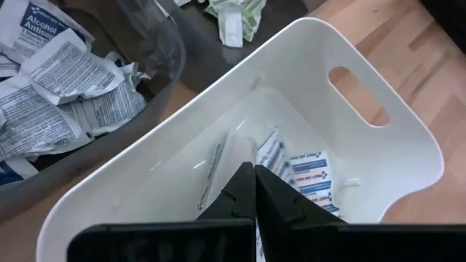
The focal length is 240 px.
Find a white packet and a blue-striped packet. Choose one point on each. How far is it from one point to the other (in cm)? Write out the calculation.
White packet: pixel (71, 75), depth ≈ 15.3 cm
Blue-striped packet: pixel (311, 164), depth ≈ 19.4 cm
Gap across the image ≈ 18.1 cm
Depth gap = 19.4 - 15.3 = 4.1 cm
Straight-line distance = √(gap across the image² + depth gap²) = √(18.1² + 4.1²) = 18.6 cm
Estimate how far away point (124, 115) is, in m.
0.17
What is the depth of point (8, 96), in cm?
12.7
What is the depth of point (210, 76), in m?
0.21
